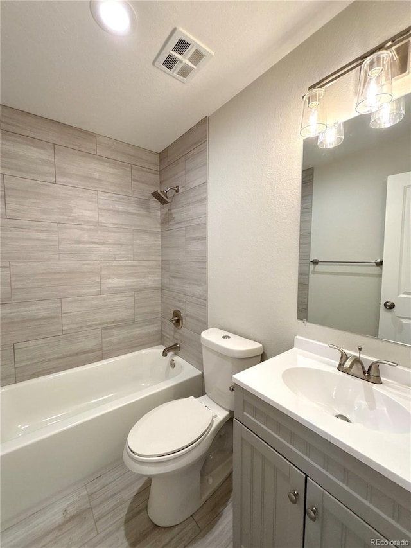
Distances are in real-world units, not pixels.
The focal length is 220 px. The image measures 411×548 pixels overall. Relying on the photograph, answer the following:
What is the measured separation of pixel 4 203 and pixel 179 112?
57.6 inches

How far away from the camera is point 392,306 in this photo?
2.85ft

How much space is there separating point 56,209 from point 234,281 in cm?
156

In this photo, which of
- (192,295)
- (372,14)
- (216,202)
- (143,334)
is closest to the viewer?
(372,14)

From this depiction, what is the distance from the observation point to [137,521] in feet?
3.92

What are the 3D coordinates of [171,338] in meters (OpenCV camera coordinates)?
(-0.36, 0.67, 2.29)

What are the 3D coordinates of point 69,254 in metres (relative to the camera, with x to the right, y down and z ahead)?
(-1.17, -0.16, 1.87)

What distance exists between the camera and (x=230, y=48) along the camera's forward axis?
3.71 feet

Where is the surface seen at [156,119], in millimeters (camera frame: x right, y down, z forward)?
(-388, -1224, 1727)

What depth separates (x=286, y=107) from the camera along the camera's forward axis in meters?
1.19

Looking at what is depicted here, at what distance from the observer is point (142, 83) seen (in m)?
1.35

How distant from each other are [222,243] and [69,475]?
69.2 inches

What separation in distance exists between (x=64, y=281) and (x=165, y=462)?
154 cm

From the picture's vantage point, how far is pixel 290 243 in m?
1.20

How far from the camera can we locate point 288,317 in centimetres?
122

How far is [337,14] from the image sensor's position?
96cm

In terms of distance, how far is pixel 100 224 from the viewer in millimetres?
2008

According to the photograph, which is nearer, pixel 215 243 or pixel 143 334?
pixel 215 243

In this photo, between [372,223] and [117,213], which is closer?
[372,223]

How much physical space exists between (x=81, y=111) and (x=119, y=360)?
212 centimetres

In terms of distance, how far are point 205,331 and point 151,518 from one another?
104 cm

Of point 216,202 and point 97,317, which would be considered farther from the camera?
point 97,317

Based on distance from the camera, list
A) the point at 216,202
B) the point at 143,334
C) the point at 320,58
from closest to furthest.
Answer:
the point at 320,58 → the point at 216,202 → the point at 143,334
